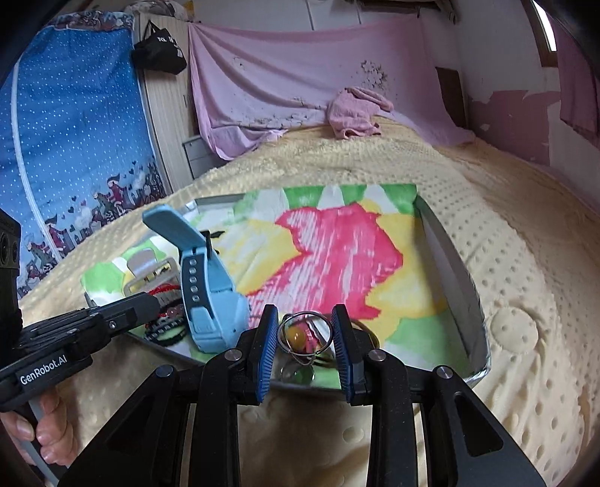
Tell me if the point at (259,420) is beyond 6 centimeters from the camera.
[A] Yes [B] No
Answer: [A] Yes
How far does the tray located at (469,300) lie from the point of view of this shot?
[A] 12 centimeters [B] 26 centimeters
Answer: [A] 12 centimeters
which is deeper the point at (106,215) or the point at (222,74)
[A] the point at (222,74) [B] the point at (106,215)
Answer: [A] the point at (222,74)
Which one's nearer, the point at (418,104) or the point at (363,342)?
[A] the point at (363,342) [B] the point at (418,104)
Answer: [A] the point at (363,342)
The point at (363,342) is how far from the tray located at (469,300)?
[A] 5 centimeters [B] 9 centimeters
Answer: [B] 9 centimeters
